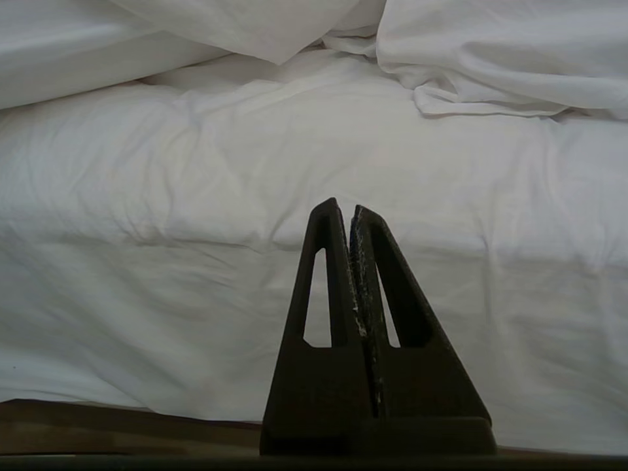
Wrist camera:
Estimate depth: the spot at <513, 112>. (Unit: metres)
0.337 m.
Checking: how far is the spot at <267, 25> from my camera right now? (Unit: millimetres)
358 mm.
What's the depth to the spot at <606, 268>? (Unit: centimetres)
27.8 cm.
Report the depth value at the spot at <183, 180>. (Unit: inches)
12.7 in.
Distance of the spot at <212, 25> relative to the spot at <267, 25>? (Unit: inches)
1.8 in.
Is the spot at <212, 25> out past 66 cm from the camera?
No.
